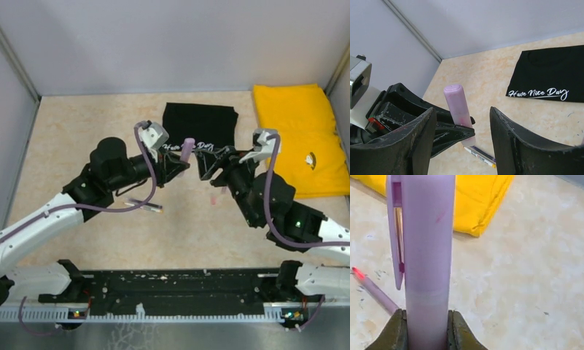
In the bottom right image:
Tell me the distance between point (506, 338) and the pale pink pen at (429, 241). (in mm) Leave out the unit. 390
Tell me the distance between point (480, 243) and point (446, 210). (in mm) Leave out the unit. 456
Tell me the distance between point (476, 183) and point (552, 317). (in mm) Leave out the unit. 244
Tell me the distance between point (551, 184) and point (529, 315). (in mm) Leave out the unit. 277
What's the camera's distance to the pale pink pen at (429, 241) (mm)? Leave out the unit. 96
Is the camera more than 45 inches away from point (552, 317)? no
